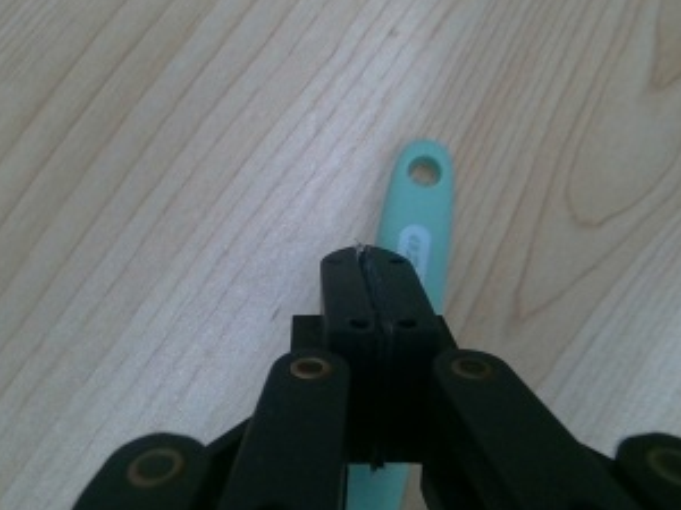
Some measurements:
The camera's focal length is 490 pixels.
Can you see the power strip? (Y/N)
N
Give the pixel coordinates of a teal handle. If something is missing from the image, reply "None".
<416, 211>
